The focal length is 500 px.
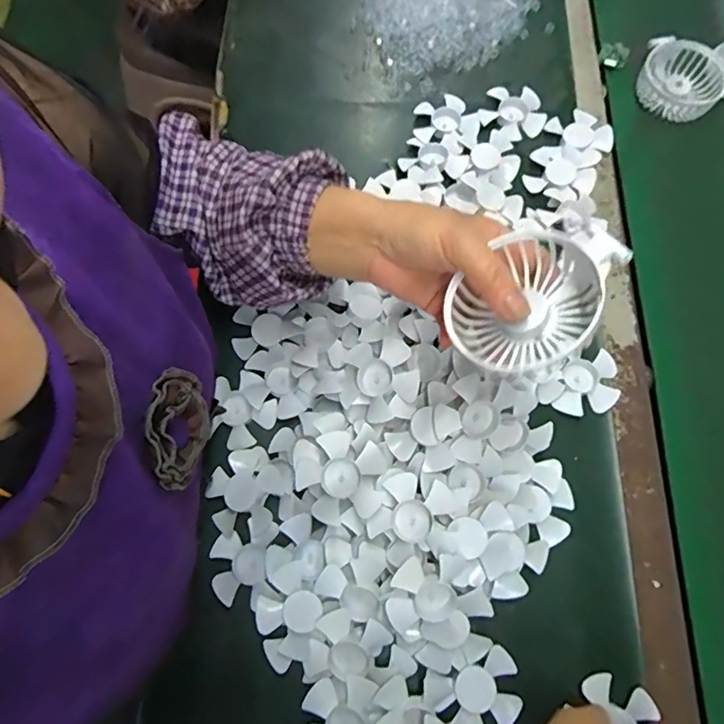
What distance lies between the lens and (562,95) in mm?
596

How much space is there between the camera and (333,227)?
349mm

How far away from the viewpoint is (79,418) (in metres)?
0.229

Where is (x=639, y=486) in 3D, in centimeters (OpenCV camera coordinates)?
(24.3, 11.0, 45.1)

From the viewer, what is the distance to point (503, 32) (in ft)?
2.051

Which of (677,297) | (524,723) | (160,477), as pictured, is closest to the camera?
(160,477)

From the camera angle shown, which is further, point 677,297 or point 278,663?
point 677,297

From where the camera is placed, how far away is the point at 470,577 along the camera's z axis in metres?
0.387

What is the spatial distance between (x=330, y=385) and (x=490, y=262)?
18.5 centimetres

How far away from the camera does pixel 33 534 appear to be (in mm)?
208

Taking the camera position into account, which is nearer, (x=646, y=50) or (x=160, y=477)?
(x=160, y=477)

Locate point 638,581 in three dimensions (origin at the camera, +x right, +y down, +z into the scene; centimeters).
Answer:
(23.1, 18.4, 42.5)

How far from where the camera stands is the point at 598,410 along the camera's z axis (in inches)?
18.33

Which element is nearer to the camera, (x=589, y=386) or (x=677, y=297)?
(x=589, y=386)

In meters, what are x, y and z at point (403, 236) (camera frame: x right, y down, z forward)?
(0.025, -0.076, 0.314)

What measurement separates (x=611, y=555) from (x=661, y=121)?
0.499 meters

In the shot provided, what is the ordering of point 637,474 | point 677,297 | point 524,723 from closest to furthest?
1. point 524,723
2. point 637,474
3. point 677,297

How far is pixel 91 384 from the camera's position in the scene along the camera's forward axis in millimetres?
236

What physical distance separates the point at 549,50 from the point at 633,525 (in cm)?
54.1

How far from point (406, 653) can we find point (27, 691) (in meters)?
0.273

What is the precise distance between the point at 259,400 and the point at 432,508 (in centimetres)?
17.7

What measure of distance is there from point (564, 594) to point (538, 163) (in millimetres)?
430

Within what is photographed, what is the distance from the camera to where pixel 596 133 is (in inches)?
22.46
